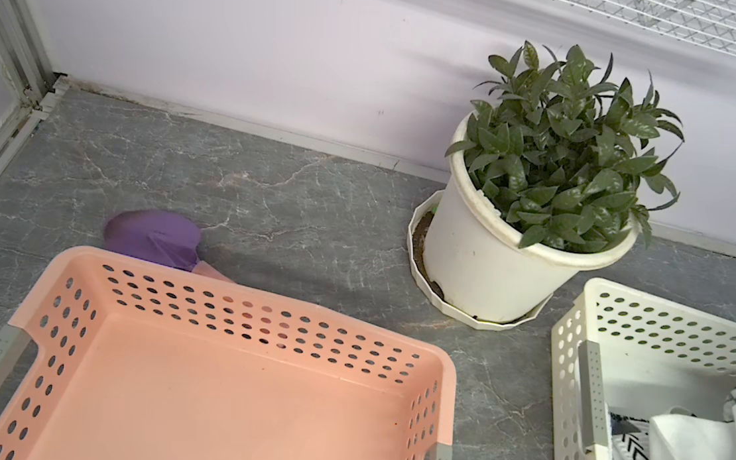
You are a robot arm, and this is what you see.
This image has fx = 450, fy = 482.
the spot at pixel (586, 235) z-depth (cm) ... 34.5
the spot at pixel (496, 121) distance from lens (cm) ... 38.5
measured distance the spot at pixel (713, 251) to the spot at pixel (621, 126) (cm) ... 38.5
camera-to-spot at pixel (548, 333) distance (cm) ... 46.4
true distance the spot at pixel (496, 121) to the spot at pixel (548, 333) (cm) ... 21.8
the spot at pixel (621, 126)/the spot at pixel (41, 127) closer to camera ... spot at pixel (621, 126)
measured distance the spot at pixel (41, 127) to the spot at pixel (586, 235) (cm) ... 53.8
